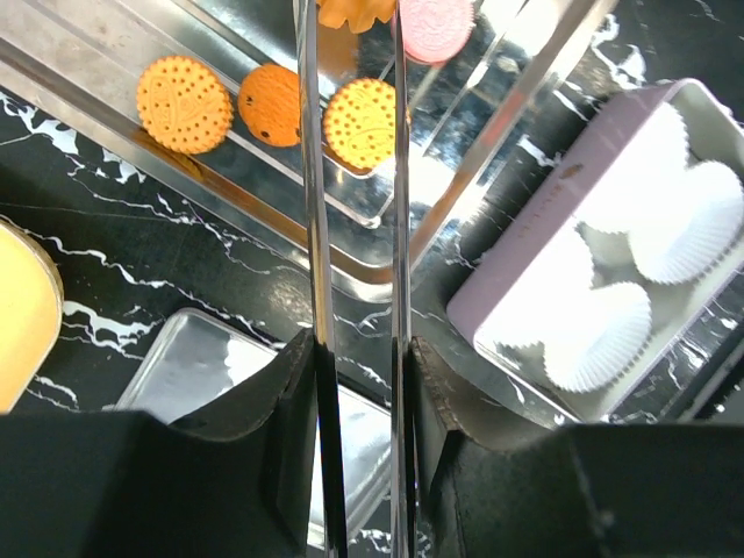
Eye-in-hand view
Operator: If the photo were cut along a vertical line running between the round pink sandwich cookie at (437, 26) and the plain orange cookie at (184, 105), which piece would hold the round pink sandwich cookie at (437, 26), the left or right one?
Robot: Right.
Operator: Exchanging the plain orange cookie at (184, 105) with the round pink sandwich cookie at (437, 26), does the round pink sandwich cookie at (437, 26) travel toward the image's right or left side?
Robot: Left.
